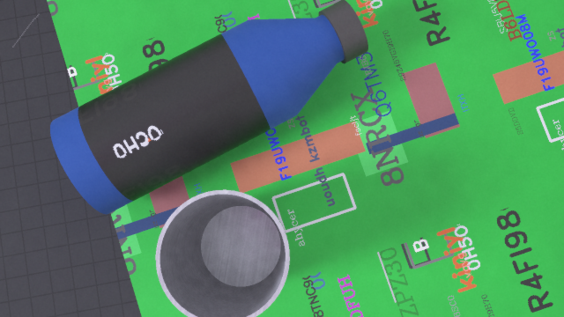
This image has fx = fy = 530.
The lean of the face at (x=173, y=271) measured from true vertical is 1°.
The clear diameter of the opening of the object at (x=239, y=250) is 5 cm.
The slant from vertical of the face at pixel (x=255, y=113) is 42°.
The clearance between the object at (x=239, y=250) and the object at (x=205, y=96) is 2 cm.
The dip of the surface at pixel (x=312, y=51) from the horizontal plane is 31°.
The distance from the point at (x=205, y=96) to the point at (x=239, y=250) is 9 cm.
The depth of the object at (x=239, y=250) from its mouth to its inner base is 8 cm.
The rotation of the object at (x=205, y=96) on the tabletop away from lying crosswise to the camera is 28°.
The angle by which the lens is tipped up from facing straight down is 6°.
